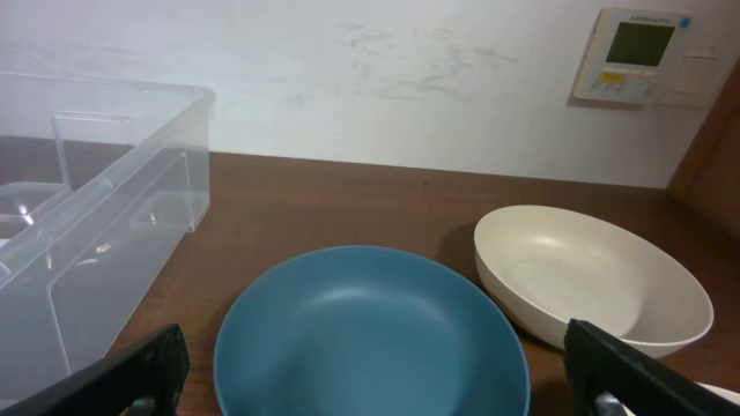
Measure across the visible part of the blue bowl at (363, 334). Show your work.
Actual span: about 20.1 cm
Edge pixels: (220, 331), (512, 331)
Apparent span = 512 - 220 = 292 px
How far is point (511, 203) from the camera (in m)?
0.546
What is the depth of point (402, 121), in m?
0.590
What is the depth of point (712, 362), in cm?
32.1
